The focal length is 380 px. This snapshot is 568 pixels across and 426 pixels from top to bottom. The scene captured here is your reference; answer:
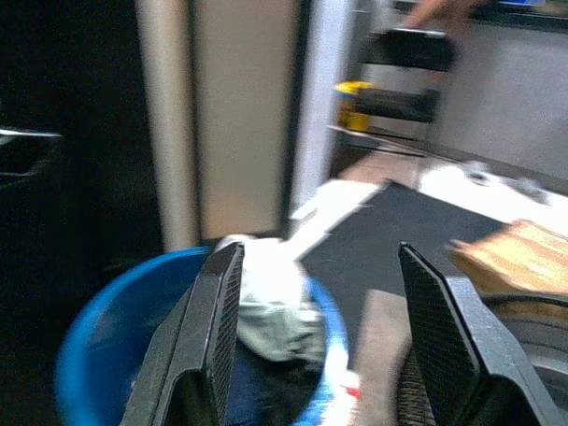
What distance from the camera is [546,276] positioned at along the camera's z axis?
3.447 feet

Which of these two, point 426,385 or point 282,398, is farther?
point 282,398

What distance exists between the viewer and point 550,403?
6.1cm

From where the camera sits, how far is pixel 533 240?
117.6 centimetres

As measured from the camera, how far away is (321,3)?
106.1cm

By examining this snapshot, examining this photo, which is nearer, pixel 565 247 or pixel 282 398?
pixel 282 398

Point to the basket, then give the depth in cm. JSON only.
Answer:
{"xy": [107, 332], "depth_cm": 46.6}

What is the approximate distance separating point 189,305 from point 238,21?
1042 millimetres

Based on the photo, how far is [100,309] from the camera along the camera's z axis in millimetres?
453

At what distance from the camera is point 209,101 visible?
1.04 metres

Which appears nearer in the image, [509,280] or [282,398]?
[282,398]

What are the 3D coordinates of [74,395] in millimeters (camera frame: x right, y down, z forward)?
(-200, 174, 362)

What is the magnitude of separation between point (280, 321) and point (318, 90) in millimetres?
932

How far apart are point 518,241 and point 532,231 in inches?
3.27

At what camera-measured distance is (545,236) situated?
1.19m

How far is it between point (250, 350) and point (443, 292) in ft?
1.52

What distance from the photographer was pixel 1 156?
186 mm

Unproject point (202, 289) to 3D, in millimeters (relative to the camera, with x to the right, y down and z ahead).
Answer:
(-17, 16, 79)
